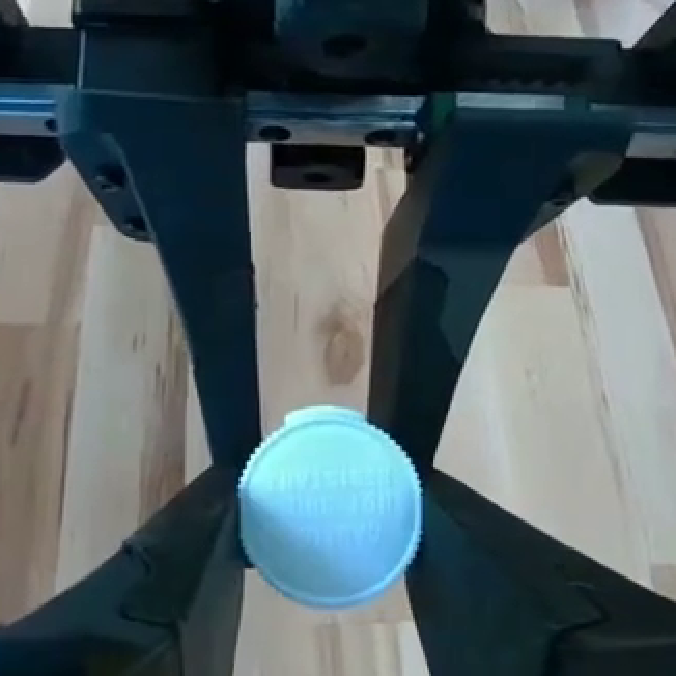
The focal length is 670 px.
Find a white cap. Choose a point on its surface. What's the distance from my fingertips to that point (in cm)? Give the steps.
Where the fingertips would meet: pixel (334, 496), depth ≈ 11.0 cm
White cap: pixel (328, 509), depth ≈ 9.1 cm
Forward = object depth − fingertip depth = 9.1 − 11.0 = -1.9 cm
Right of the fingertips ≈ -0.3 cm
Down from the fingertips ≈ -0.2 cm
Straight-line distance = √(forward² + right² + down²) = √((-1.9)² + (-0.3)² + (-0.2)²) = 1.9 cm
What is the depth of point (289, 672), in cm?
23.7
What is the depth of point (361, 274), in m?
0.30
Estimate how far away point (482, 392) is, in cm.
28.9
